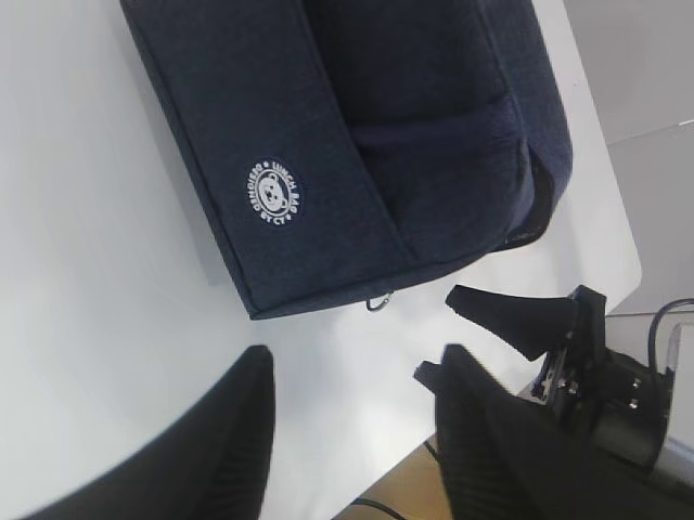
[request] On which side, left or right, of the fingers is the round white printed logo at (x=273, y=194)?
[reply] Left
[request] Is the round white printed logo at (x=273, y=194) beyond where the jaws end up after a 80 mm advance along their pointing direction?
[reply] Yes
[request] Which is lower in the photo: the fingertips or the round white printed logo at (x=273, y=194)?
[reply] The fingertips
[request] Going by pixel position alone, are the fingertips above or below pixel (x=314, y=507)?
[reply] Above
